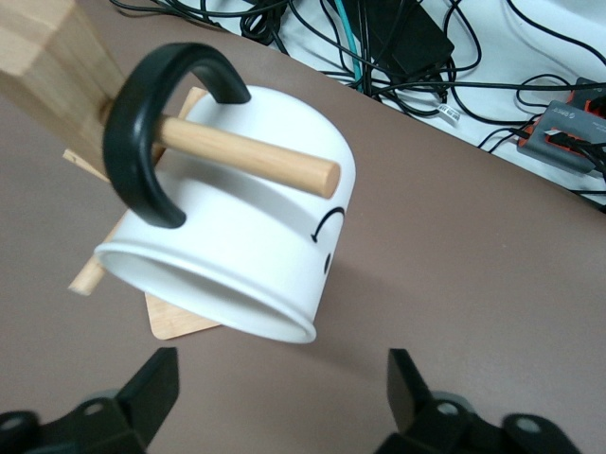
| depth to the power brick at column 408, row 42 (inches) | 18.6 |
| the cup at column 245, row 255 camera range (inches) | 4.8 |
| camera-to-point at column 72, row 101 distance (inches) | 4.0 |
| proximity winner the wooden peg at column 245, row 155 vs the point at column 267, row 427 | wooden peg at column 245, row 155 |
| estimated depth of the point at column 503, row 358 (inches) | 16.4 |
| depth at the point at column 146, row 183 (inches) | 3.9 |
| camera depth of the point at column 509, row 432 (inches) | 3.7 |
